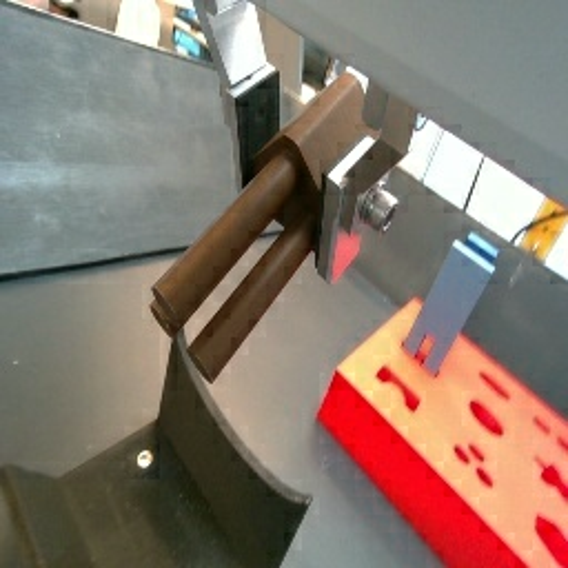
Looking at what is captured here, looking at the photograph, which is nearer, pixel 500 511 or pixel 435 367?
pixel 500 511

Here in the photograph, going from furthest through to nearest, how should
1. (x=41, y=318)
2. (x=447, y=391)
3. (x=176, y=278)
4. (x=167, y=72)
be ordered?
(x=167, y=72), (x=447, y=391), (x=41, y=318), (x=176, y=278)

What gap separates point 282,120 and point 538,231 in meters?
0.436

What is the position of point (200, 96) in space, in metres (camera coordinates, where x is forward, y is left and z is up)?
(0.506, 0.113, 0.207)

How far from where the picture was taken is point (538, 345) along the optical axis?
0.468 m

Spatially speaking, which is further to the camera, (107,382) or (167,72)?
(167,72)

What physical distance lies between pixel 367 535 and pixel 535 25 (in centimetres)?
28.4

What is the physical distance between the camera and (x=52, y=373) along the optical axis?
263 millimetres

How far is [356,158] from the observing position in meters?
0.109

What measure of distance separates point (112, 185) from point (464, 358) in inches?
17.35

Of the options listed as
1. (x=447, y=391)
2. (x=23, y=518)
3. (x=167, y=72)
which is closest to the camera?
(x=23, y=518)

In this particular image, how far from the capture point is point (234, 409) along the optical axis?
30.6cm

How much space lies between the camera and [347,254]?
128 mm

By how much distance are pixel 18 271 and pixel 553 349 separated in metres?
0.626

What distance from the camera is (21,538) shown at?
0.161 m

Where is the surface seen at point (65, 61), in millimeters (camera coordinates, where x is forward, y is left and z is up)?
(369, 228, 180)

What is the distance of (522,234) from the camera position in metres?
0.517

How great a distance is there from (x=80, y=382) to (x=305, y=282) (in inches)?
12.40

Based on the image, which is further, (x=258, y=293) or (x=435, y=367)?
(x=435, y=367)

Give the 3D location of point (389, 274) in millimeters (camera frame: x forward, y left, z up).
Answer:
(573, -185, 12)

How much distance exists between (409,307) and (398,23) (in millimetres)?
429

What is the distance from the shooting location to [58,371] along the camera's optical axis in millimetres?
267

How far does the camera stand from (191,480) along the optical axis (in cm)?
24.0
